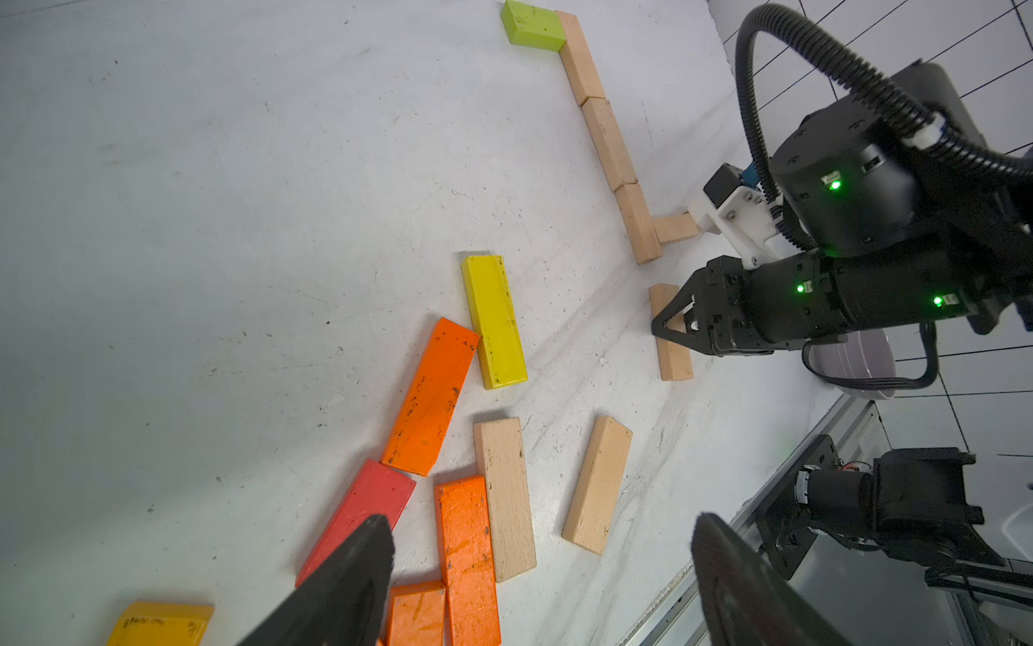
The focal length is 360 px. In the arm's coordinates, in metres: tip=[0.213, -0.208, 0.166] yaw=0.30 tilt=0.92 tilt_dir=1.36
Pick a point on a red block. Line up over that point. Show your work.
Red block: at (382, 490)
Where the gripper would land: (406, 483)
Offset right in the image ~ -0.012 m
Offset up in the image ~ -0.002 m
Image right, in the arm's axes = (cos(yaw), sin(yaw)) = (cos(0.30), sin(0.30)) = (0.955, 0.296)
Image up, in the arm's axes = (-sin(yaw), cos(yaw)) = (-0.296, 0.955)
Move = offset right * image right + offset up * image up = -0.012 * (0.955, 0.296) + (-0.002) * (-0.296, 0.955) = (-0.011, -0.005) m
Goal = tip + move = (0.213, -0.208) + (-0.011, -0.005) = (0.202, -0.213) m
Length of the move = sqrt((-0.011)**2 + (-0.005)**2) = 0.012 m
Lined up before moving (within 0.02 m)? 0.012 < 0.02, so yes
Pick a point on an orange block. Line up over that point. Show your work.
Orange block: at (425, 415)
Where the gripper would land: (406, 483)
Offset right in the image ~ 0.008 m
Offset up in the image ~ 0.035 m
Image right, in the arm's axes = (cos(yaw), sin(yaw)) = (cos(0.30), sin(0.30)) = (0.955, 0.296)
Image up, in the arm's axes = (-sin(yaw), cos(yaw)) = (-0.296, 0.955)
Move = offset right * image right + offset up * image up = 0.008 * (0.955, 0.296) + 0.035 * (-0.296, 0.955) = (-0.003, 0.036) m
Goal = tip + move = (0.213, -0.208) + (-0.003, 0.036) = (0.210, -0.172) m
Length of the move = sqrt((-0.003)**2 + 0.036**2) = 0.036 m
Lined up before moving (within 0.02 m)? 0.036 >= 0.02, so no
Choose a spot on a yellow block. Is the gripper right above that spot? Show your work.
Yellow block: at (500, 351)
Where the gripper would land: (406, 483)
Offset right in the image ~ 0.055 m
Offset up in the image ~ 0.077 m
Image right, in the arm's axes = (cos(yaw), sin(yaw)) = (cos(0.30), sin(0.30)) = (0.955, 0.296)
Image up, in the arm's axes = (-sin(yaw), cos(yaw)) = (-0.296, 0.955)
Move = offset right * image right + offset up * image up = 0.055 * (0.955, 0.296) + 0.077 * (-0.296, 0.955) = (0.030, 0.090) m
Goal = tip + move = (0.213, -0.208) + (0.030, 0.090) = (0.243, -0.118) m
Length of the move = sqrt(0.030**2 + 0.090**2) = 0.095 m
Lined up (within 0.02 m)? 0.095 >= 0.02, so no
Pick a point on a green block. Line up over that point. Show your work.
Green block: at (532, 25)
Where the gripper would land: (406, 483)
Offset right in the image ~ 0.075 m
Offset up in the image ~ 0.369 m
Image right, in the arm's axes = (cos(yaw), sin(yaw)) = (cos(0.30), sin(0.30)) = (0.955, 0.296)
Image up, in the arm's axes = (-sin(yaw), cos(yaw)) = (-0.296, 0.955)
Move = offset right * image right + offset up * image up = 0.075 * (0.955, 0.296) + 0.369 * (-0.296, 0.955) = (-0.038, 0.375) m
Goal = tip + move = (0.213, -0.208) + (-0.038, 0.375) = (0.175, 0.167) m
Length of the move = sqrt((-0.038)**2 + 0.375**2) = 0.377 m
Lined up before moving (within 0.02 m)? 0.377 >= 0.02, so no
